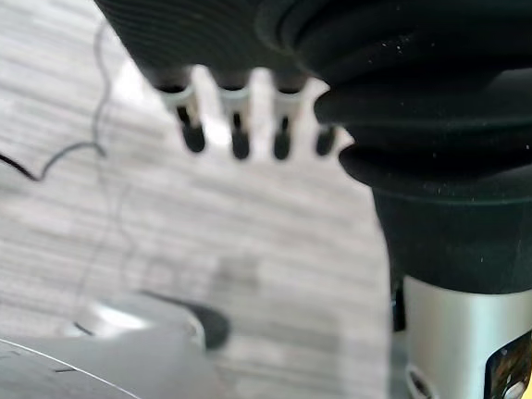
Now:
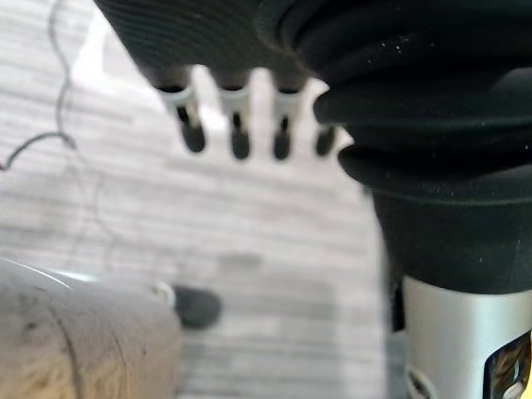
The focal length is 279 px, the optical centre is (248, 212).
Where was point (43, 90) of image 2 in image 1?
[84, 102]
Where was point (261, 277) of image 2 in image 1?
[271, 302]
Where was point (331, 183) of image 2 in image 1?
[349, 214]
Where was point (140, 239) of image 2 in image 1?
[159, 253]
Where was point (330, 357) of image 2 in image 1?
[334, 392]
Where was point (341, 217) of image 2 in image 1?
[356, 249]
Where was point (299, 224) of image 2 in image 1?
[313, 252]
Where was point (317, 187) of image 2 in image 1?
[335, 217]
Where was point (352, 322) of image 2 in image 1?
[358, 358]
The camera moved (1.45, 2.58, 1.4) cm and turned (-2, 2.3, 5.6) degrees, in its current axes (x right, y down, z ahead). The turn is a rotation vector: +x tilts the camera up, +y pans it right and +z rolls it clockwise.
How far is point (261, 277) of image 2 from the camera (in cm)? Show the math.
Match in image 1: (271, 302)
Lens distortion: small
Corrected for the turn = (271, 302) rotated by (2, -2.3, -5.6) degrees = (268, 289)
Disparity in y = 289 - 277 = 12 px
Pixels from centre = 289 - 212 = 77 px
Depth = (focal length * move down - pixels from centre * move ahead) / disparity = (279 * 2.58 - 77 * 1.4) / 12 = (719.82 - 107.8) / 12 = 612.02 / 12 = 51.0 cm
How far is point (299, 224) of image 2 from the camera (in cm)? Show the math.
Match in image 1: (313, 252)
Lens distortion: small
Corrected for the turn = (313, 252) rotated by (2, -2.3, -5.6) degrees = (304, 236)
Disparity in y = 236 - 224 = 12 px
Pixels from centre = 236 - 212 = 24 px
Depth = (focal length * move down - pixels from centre * move ahead) / disparity = (279 * 2.58 - 24 * 1.4) / 12 = (719.82 - 33.6) / 12 = 686.22 / 12 = 57.2 cm
